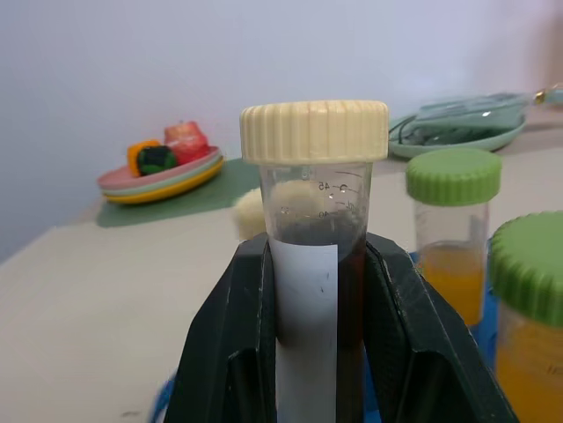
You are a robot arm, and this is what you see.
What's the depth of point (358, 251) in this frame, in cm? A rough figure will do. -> 8 cm.
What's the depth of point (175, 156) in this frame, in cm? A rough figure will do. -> 57 cm.
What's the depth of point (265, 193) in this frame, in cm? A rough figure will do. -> 8 cm.
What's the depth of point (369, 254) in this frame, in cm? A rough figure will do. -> 8 cm.
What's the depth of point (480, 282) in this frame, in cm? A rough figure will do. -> 14 cm.
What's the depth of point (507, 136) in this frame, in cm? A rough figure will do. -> 41 cm.
